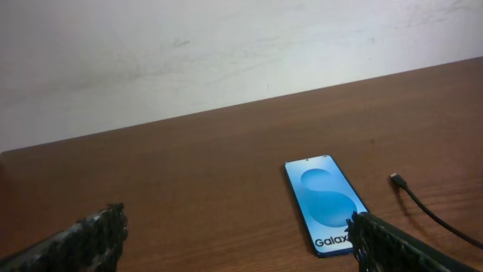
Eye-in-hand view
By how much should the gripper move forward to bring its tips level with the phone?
0.167 m

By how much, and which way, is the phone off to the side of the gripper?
Right 0.109 m

